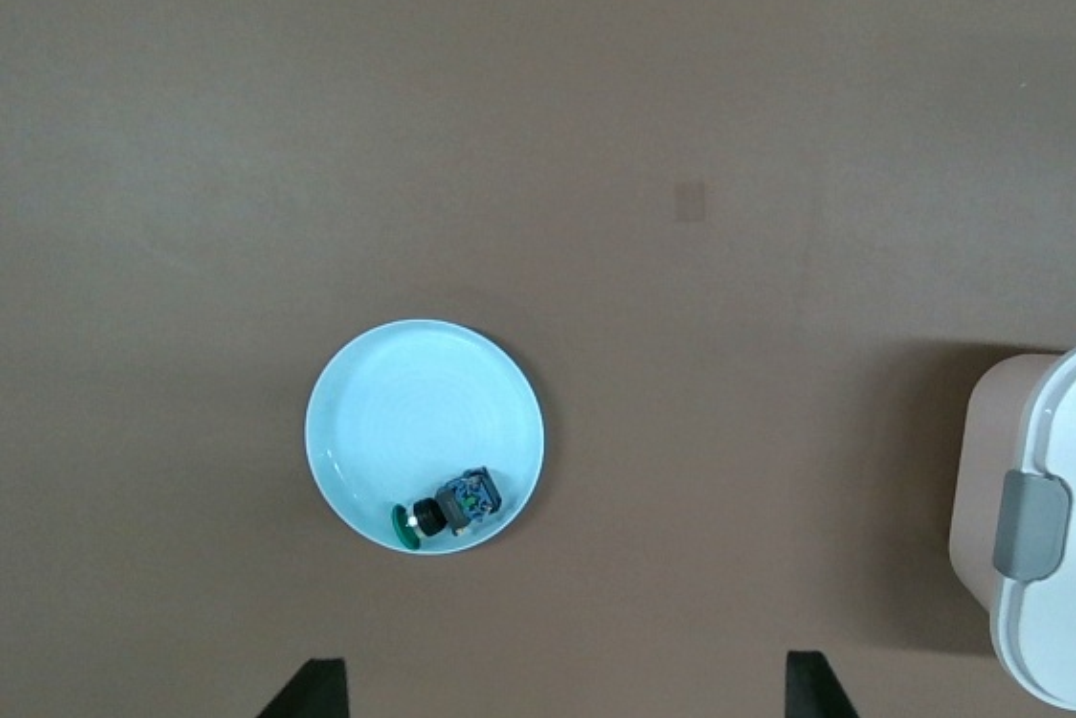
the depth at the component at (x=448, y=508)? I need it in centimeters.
56.5
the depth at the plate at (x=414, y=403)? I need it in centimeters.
58.3
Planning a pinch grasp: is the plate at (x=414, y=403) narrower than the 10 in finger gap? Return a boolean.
True
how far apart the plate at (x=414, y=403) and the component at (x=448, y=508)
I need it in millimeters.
88
